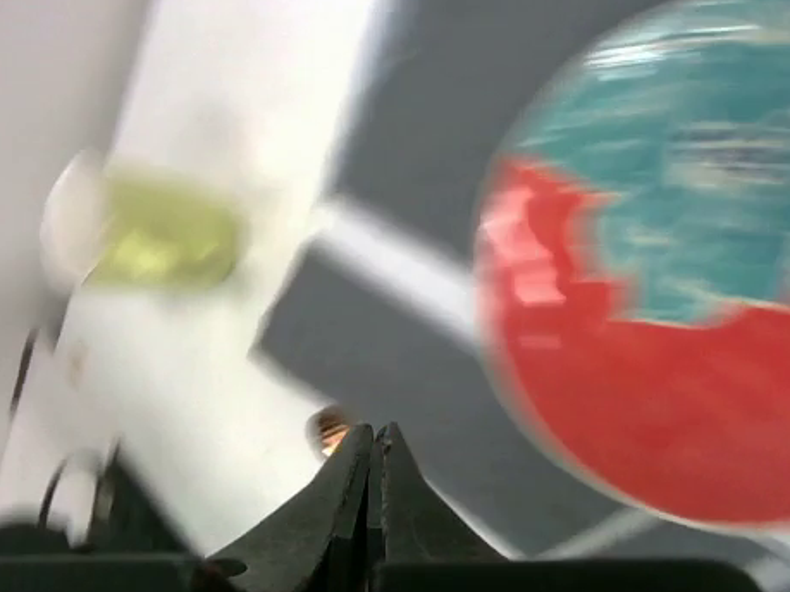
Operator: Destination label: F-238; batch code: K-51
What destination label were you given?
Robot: The destination label is F-238.
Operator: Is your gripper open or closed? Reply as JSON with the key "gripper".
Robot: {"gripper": "closed"}
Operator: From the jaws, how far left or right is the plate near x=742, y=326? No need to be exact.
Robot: 13 cm to the right.
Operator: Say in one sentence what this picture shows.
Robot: A blurry view from above shows a large round red and teal object on a grey surface with white stripes, with a small yellow-green object off to the left.
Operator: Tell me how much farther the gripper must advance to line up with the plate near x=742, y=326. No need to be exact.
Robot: 9 cm.
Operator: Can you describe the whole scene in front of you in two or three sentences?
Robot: The view is blurred and tilted, with dark gripper fingers at the bottom edge. On the right, a round red and teal object lies on a grey area with white stripes. To the left is a white surface with a yellow-green item and a small coppery object near the fingertips.
